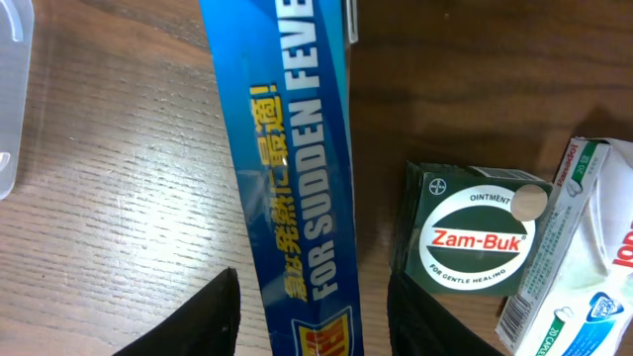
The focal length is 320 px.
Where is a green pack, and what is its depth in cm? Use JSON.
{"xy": [473, 207], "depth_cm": 14.7}
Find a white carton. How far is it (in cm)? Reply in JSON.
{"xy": [566, 316], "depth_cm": 16.1}
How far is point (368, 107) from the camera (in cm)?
15.8
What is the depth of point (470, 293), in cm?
16.2
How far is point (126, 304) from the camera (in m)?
0.190
